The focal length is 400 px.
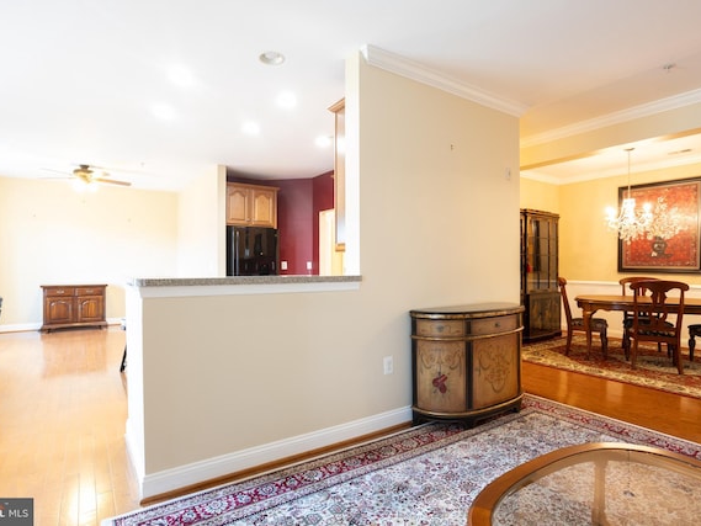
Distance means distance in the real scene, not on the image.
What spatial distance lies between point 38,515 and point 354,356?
1778mm

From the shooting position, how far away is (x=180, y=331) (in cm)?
205

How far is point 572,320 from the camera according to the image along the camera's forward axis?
507cm

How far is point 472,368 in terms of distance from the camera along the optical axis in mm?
2727

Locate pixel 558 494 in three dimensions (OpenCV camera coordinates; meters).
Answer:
(0.77, 0.86, 1.49)

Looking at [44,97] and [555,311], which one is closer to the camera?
[44,97]

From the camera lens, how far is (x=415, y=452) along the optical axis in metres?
2.44

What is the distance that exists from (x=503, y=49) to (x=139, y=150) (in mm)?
4444

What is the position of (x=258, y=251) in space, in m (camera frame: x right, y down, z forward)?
(-1.49, -0.18, 6.39)

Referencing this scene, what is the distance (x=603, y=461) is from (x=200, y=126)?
4.29 m

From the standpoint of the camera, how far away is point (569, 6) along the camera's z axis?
228 cm

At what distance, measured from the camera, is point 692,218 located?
5551mm

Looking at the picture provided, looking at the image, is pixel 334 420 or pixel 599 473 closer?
pixel 599 473

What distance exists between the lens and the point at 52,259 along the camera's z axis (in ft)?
23.2

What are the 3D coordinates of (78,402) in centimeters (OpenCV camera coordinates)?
(-231, 118, 332)

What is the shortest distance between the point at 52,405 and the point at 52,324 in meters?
4.32

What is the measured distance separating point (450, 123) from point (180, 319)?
8.06 ft

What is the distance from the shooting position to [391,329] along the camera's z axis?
9.34 feet

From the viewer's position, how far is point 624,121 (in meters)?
3.93

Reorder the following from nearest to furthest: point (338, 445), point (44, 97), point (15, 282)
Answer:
1. point (338, 445)
2. point (44, 97)
3. point (15, 282)

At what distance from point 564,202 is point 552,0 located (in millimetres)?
5422

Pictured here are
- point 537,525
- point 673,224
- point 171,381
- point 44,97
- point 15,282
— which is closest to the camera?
point 537,525

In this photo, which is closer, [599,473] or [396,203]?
[599,473]
